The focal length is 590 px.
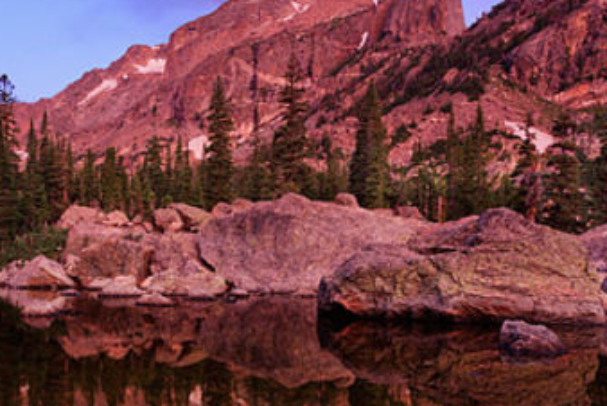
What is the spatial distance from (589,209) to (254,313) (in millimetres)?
33659

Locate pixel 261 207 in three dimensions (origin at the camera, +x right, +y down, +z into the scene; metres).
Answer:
(-2.96, 0.44, 38.07)

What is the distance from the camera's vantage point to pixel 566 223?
47.2 metres

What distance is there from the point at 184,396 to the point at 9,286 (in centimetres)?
3513

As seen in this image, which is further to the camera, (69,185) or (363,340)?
(69,185)

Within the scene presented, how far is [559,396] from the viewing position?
1113 cm

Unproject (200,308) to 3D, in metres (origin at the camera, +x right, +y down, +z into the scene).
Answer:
(-5.13, 5.16, 27.86)

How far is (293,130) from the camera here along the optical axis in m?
58.7

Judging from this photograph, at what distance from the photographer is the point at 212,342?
56.7ft

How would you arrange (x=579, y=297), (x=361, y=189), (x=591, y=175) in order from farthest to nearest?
(x=361, y=189), (x=591, y=175), (x=579, y=297)

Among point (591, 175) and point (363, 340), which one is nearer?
point (363, 340)

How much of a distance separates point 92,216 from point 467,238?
44.7 meters

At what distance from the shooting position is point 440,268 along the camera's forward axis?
77.7ft

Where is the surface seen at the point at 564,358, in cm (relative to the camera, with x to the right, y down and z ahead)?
(619, 392, 1545)

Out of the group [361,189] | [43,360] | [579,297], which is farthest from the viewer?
[361,189]

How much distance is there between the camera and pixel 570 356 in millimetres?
15736

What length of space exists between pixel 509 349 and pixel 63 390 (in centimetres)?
1167

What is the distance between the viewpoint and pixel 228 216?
39136 millimetres

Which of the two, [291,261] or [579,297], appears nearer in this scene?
[579,297]

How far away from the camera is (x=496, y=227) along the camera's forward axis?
24.7 metres

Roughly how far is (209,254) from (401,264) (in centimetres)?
1718

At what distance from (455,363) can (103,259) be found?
29.6 meters

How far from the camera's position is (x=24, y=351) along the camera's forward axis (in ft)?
48.5
